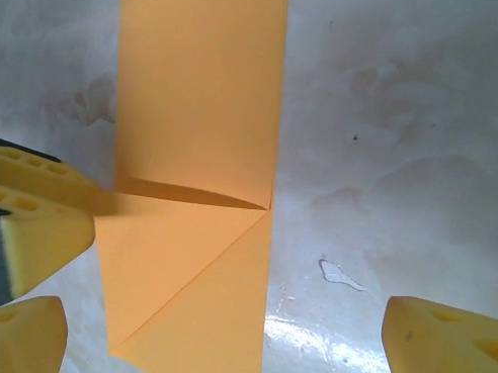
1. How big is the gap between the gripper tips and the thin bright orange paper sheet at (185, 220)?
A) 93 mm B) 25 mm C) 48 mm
A
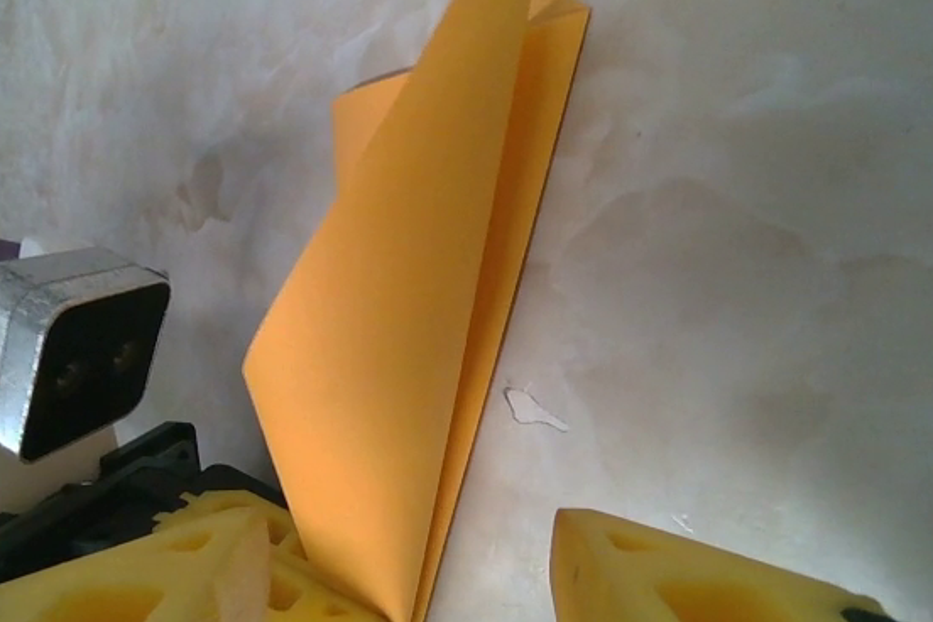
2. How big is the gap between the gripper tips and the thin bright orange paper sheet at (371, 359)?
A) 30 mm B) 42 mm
B
